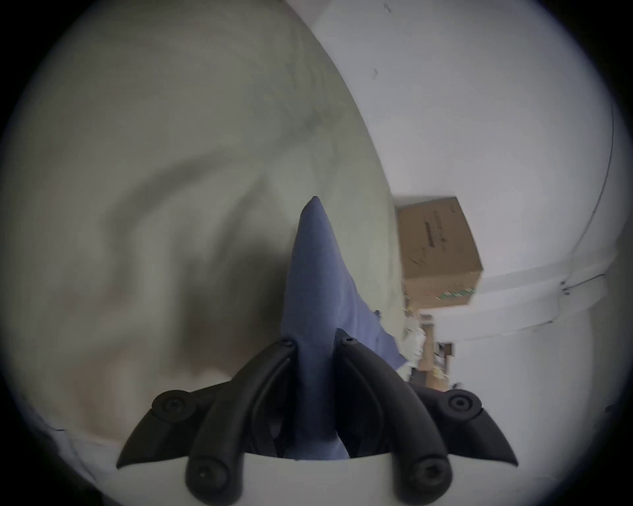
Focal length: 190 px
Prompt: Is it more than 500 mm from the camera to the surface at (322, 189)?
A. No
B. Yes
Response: A.

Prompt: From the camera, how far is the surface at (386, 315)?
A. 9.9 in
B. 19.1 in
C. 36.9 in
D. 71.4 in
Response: B.

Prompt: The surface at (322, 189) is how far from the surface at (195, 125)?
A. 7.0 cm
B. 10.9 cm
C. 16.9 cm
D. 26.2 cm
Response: C.

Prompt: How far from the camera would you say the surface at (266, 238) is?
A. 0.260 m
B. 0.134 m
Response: B.

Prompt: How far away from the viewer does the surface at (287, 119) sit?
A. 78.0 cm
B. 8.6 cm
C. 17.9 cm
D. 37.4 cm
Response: C.

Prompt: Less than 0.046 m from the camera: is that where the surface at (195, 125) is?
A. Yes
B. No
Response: B.

